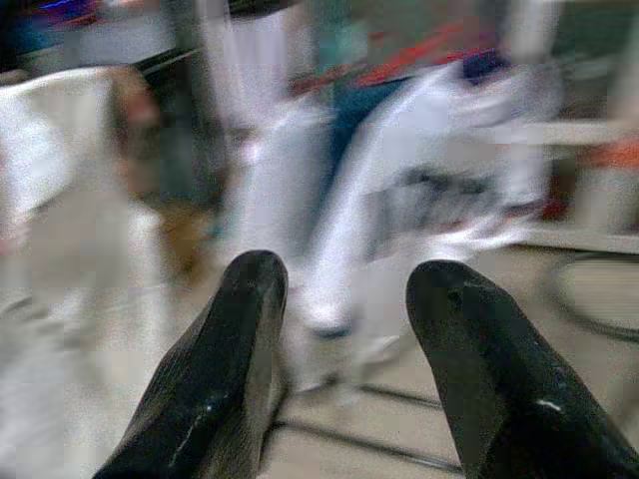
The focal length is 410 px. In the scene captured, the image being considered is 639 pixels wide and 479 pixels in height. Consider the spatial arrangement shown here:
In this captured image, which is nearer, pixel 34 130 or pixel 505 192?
pixel 34 130

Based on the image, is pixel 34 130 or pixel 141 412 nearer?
pixel 141 412

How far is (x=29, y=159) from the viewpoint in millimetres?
341

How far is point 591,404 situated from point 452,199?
477mm

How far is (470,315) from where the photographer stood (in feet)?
0.239

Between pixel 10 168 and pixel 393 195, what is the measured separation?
360 mm

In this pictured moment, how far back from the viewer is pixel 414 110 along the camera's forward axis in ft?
1.311

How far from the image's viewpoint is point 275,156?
444 mm

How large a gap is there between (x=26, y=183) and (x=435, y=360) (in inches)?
15.17

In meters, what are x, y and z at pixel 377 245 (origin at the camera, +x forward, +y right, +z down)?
(0.474, 0.069, 0.012)

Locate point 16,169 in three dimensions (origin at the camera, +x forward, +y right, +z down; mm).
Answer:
(339, -256, -56)

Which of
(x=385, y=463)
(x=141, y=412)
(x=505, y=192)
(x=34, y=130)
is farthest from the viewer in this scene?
(x=385, y=463)

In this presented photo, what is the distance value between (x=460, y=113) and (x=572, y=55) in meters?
0.811

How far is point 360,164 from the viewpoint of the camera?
40.8 cm

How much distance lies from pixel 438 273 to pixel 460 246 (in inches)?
20.65

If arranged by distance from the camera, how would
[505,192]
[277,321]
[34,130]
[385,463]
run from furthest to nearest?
[385,463] → [505,192] → [34,130] → [277,321]

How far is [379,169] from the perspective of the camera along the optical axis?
0.416 meters

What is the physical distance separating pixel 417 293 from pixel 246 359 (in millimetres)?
48

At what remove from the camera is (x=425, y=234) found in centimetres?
52.2

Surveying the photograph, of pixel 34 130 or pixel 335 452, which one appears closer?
pixel 34 130

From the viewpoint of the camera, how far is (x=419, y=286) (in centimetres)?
9.5

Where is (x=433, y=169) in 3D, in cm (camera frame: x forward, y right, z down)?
(45.9, 13.1, -7.6)

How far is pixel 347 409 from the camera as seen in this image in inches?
36.01
